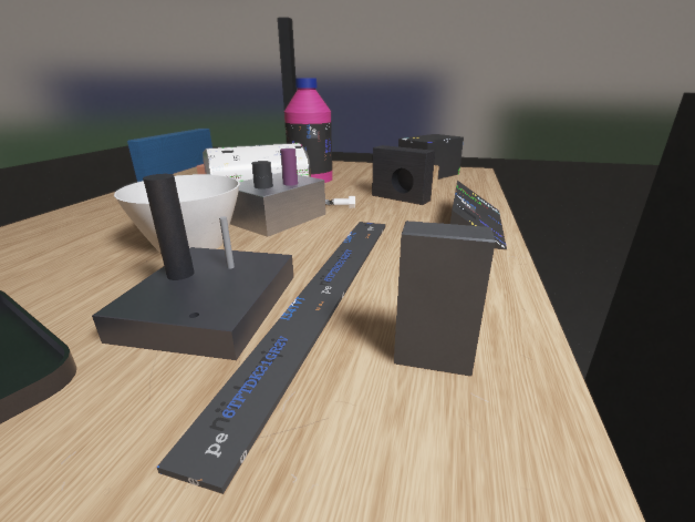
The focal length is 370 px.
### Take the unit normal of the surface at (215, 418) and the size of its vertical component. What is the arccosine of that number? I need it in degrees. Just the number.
0

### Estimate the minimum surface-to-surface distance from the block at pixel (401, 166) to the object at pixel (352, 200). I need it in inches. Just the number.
2

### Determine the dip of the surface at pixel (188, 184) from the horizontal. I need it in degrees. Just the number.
72

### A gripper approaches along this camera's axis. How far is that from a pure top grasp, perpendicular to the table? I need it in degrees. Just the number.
64

